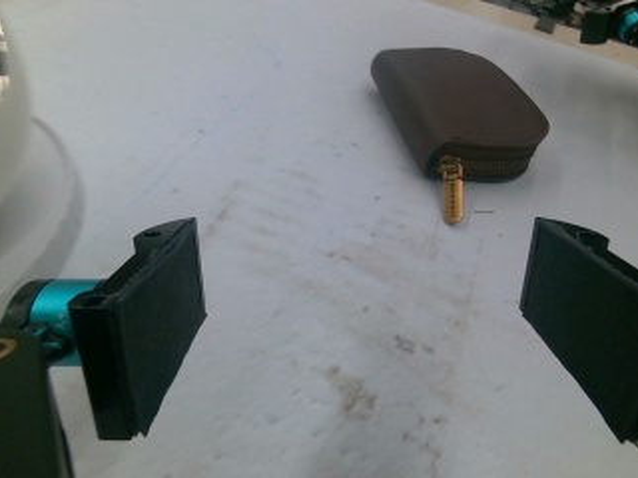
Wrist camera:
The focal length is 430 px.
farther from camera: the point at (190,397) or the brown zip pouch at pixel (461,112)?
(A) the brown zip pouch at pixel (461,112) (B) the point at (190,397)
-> (A) the brown zip pouch at pixel (461,112)
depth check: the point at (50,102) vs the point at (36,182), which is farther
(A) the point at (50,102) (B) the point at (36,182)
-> (A) the point at (50,102)
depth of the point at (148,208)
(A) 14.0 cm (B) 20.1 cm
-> (B) 20.1 cm
